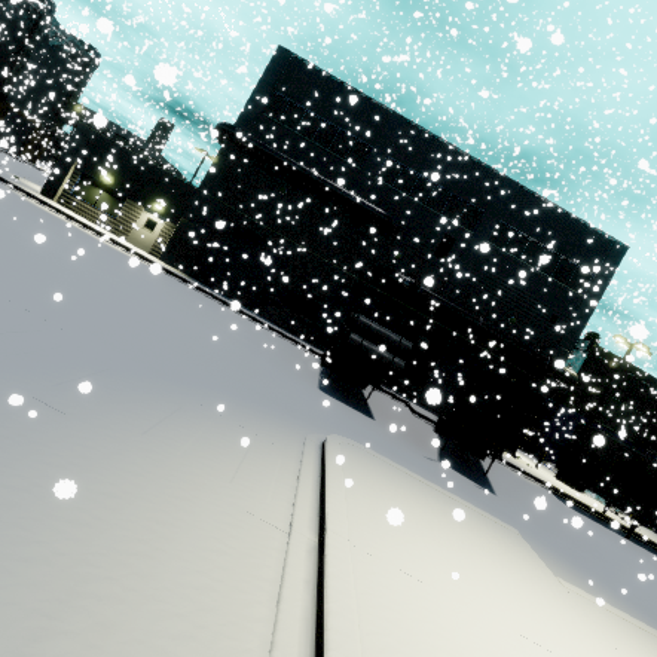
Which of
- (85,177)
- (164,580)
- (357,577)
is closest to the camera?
(164,580)

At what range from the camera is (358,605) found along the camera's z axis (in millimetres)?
5065

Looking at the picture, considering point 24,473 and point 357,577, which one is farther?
point 357,577

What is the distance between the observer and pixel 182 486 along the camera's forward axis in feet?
19.7

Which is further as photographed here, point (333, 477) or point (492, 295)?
point (492, 295)

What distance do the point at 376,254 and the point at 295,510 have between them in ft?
77.6

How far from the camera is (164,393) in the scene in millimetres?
8784

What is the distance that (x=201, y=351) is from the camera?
1342 cm

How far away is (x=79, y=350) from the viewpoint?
8610mm

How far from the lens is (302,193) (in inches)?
1138

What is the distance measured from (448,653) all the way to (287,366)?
14.0 meters

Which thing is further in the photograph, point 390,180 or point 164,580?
point 390,180

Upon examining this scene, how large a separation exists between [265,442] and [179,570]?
456 centimetres

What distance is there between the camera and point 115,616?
3.75m

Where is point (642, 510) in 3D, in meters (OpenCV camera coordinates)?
(15.29, 8.77, 23.00)

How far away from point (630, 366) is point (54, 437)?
43778mm

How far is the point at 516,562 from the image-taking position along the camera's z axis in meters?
9.28

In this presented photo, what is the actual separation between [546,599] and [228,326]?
15.3 meters

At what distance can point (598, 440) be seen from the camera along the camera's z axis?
7.07 metres

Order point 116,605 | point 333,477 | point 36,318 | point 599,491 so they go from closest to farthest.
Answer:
1. point 116,605
2. point 333,477
3. point 36,318
4. point 599,491

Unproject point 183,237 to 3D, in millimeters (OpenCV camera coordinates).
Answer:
(-8708, -5615, 28817)

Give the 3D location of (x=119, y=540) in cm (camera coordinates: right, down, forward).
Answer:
(-191, 193, 454)

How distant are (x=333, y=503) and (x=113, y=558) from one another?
3563 mm
